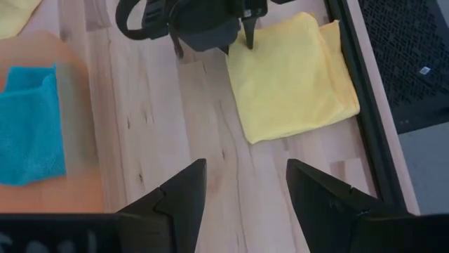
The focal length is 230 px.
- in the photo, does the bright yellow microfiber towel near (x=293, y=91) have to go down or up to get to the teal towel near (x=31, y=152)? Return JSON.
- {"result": "down"}
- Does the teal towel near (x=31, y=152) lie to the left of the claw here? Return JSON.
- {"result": true}
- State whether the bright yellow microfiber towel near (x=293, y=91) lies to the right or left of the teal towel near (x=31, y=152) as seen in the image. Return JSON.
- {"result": "right"}
